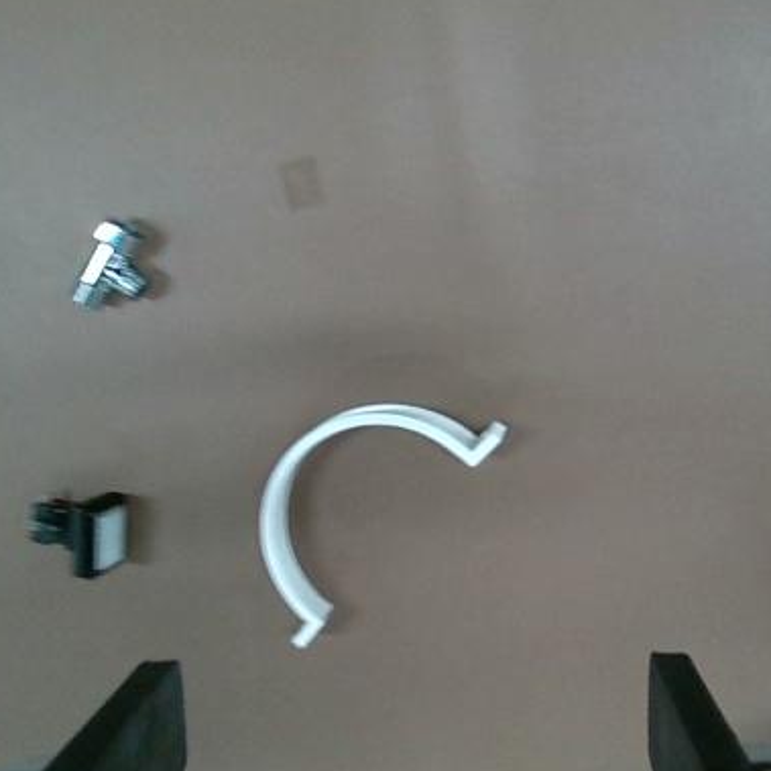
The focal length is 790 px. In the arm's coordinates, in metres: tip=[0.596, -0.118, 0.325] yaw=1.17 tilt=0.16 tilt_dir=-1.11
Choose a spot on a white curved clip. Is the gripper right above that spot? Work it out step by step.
White curved clip: at (277, 511)
Spot straight below the gripper: (510, 363)
Error right in the image ≈ -0.150 m
Error up in the image ≈ -0.094 m
Image right, in the arm's axes = (cos(yaw), sin(yaw)) = (cos(1.17), sin(1.17)) = (0.390, 0.921)
Image up, in the arm's axes = (-sin(yaw), cos(yaw)) = (-0.921, 0.390)
Move = error right × image right + error up × image up = -0.150 × (0.390, 0.921) + (-0.094) × (-0.921, 0.390) = (0.028, -0.175) m
Target = tip + move = (0.596, -0.118) + (0.028, -0.175) = (0.624, -0.293) m
Length of the move = √(0.028² + (-0.175)²) = 0.177 m
Lined up (within 0.02 m)? 0.177 ≥ 0.02, so no
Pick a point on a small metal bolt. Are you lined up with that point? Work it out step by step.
Small metal bolt: at (114, 267)
Spot straight below the gripper: (510, 363)
Error right in the image ≈ -0.244 m
Error up in the image ≈ 0.063 m
Image right, in the arm's axes = (cos(yaw), sin(yaw)) = (cos(1.17), sin(1.17)) = (0.390, 0.921)
Image up, in the arm's axes = (-sin(yaw), cos(yaw)) = (-0.921, 0.390)
Move = error right × image right + error up × image up = -0.244 × (0.390, 0.921) + 0.063 × (-0.921, 0.390) = (-0.153, -0.200) m
Target = tip + move = (0.596, -0.118) + (-0.153, -0.200) = (0.443, -0.318) m
Length of the move = √((-0.153)² + (-0.200)²) = 0.252 m
Lined up (within 0.02 m)? 0.252 ≥ 0.02, so no
